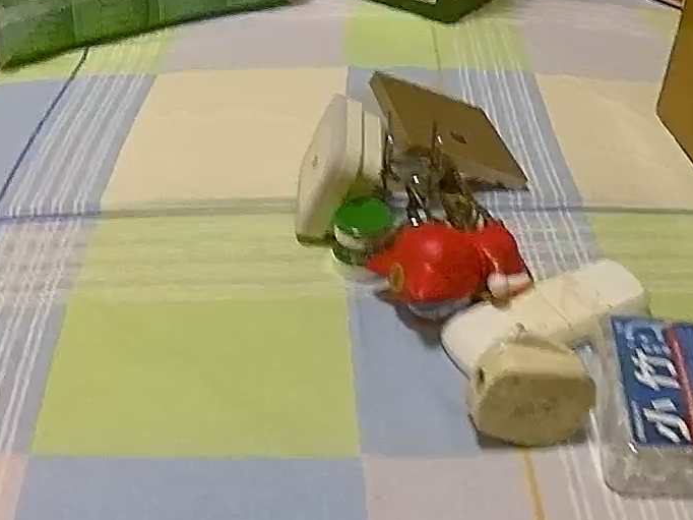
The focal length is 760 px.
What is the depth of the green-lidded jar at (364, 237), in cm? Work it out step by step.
True span ≈ 4.2 cm
Edges: (364, 197), (364, 278)
Apparent span = 278 − 197 = 81 px
Depth = focal length × true span ÷ apparent span = 760 × 4.2 ÷ 81 = 39.4 cm
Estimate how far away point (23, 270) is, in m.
0.37
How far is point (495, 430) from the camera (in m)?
0.32
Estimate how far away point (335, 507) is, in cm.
29.8
